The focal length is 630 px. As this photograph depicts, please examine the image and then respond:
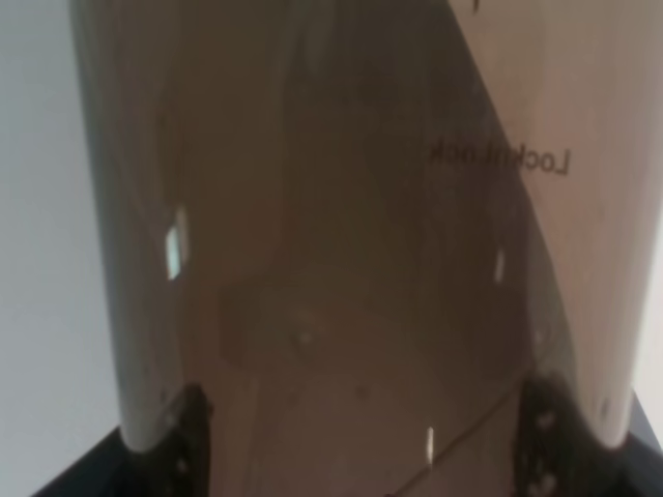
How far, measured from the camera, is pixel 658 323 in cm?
28.7
